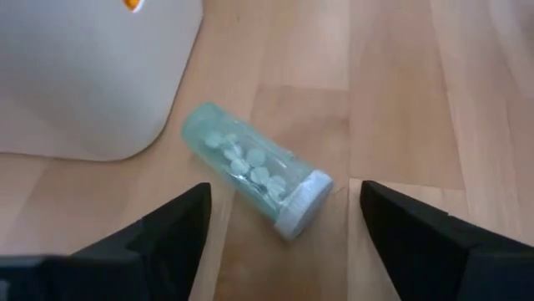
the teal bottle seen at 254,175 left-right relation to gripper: left
